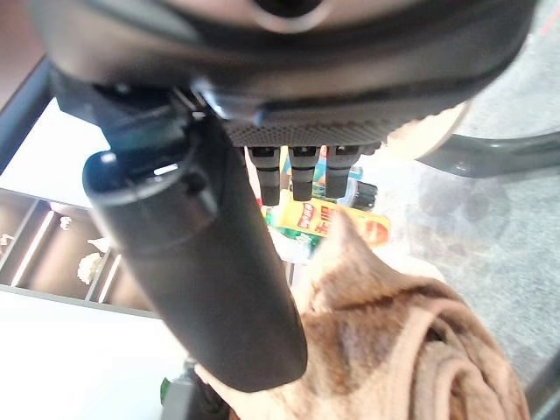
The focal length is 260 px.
> Estimate the distance from the camera to the point at x=410, y=116.
~2.3 in
> Compute the depth of the point at x=340, y=45 in camera coordinates.
~1.6 in
> If I'm looking through this camera, how far away is the point at x=181, y=291?
~2.3 in
> What is the true 3D distance from the point at x=401, y=118 to the point at x=340, y=45?
~1.0 in
